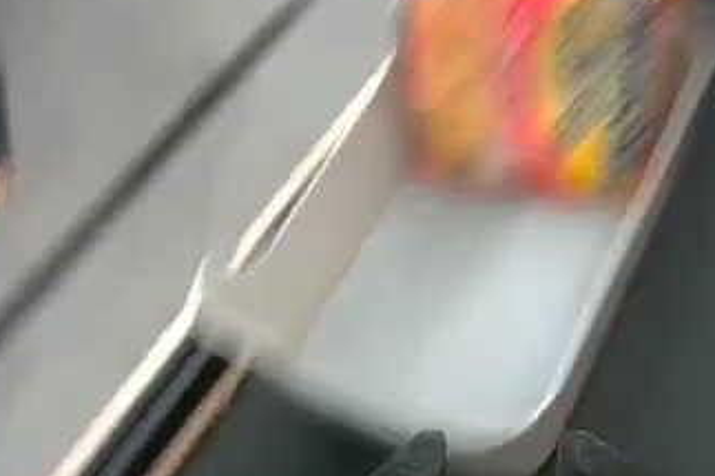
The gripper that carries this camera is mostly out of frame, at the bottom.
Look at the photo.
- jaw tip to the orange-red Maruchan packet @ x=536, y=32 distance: 22.1 cm
